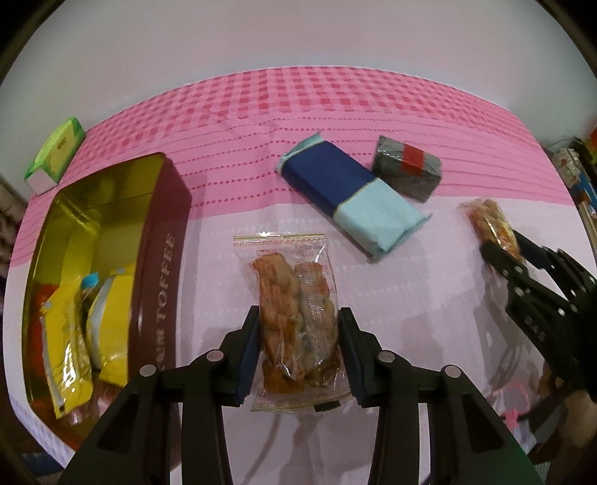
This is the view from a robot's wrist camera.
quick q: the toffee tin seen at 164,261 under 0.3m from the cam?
Yes.

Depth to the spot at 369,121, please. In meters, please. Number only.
0.223

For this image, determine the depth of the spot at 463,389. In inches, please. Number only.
2.0

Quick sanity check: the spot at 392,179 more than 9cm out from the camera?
Yes.

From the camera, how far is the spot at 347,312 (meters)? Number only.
0.102

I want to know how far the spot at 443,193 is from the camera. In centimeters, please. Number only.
18.3

